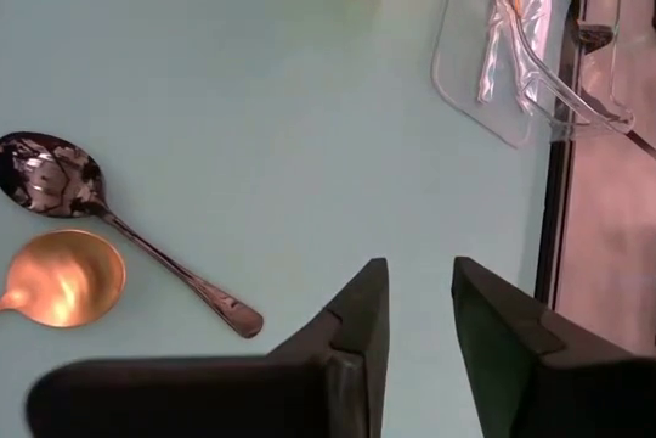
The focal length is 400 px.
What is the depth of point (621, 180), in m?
2.25
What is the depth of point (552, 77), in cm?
29.0
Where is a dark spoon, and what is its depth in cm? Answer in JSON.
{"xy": [47, 175], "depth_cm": 19.9}
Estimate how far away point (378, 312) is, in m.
0.08
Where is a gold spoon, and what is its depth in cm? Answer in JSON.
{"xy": [67, 269], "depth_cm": 19.3}
